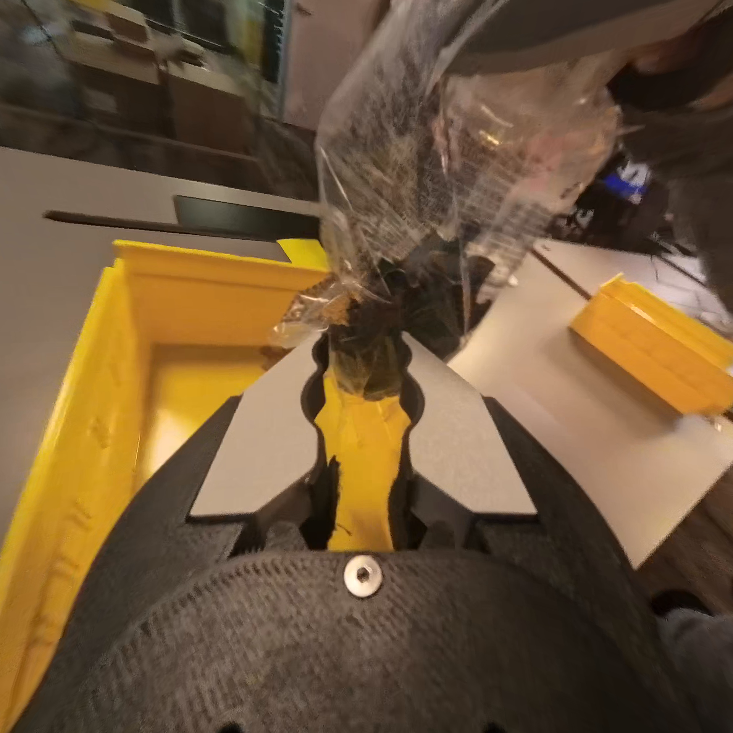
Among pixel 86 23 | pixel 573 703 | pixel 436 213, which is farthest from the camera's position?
pixel 86 23

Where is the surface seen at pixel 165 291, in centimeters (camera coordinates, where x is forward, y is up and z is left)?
(26.8, 6.6, 17.5)

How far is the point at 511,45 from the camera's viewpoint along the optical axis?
0.075 meters

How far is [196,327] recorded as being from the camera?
303mm

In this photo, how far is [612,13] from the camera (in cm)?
7.1

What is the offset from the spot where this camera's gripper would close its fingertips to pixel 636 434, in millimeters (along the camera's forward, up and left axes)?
(339, -124, -431)

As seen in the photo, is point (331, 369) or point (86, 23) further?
point (86, 23)

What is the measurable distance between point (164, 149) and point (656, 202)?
325.9 cm

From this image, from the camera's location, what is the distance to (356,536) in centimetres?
25.0

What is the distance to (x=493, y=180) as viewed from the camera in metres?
0.097

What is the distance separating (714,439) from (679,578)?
3.510 feet

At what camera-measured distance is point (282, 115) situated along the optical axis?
334.2 centimetres

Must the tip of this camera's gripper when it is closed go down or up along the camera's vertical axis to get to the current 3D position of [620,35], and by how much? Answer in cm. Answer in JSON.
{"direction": "up", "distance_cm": 6.7}

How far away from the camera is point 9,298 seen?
282 millimetres

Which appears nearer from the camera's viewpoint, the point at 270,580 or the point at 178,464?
the point at 270,580

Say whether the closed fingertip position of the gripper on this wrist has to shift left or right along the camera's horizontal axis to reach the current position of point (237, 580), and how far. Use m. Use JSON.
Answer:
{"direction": "left", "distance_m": 0.021}

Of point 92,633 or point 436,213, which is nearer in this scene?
point 92,633

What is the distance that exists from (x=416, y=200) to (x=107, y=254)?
41.6cm

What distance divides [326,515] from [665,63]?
298 mm

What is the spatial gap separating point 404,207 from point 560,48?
51 mm

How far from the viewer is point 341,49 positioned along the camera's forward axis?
3.181 metres

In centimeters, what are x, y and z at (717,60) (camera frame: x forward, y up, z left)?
(9.2, 9.1, -10.5)

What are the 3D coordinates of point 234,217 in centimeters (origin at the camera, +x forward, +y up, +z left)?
(50.6, 24.5, 21.7)

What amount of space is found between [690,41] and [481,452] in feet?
0.458

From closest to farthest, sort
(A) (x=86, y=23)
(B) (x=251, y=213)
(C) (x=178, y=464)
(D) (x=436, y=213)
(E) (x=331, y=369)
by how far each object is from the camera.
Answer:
1. (C) (x=178, y=464)
2. (D) (x=436, y=213)
3. (E) (x=331, y=369)
4. (B) (x=251, y=213)
5. (A) (x=86, y=23)

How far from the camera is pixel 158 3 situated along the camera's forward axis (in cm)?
308.8

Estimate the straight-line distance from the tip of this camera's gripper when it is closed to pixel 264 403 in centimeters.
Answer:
7.3
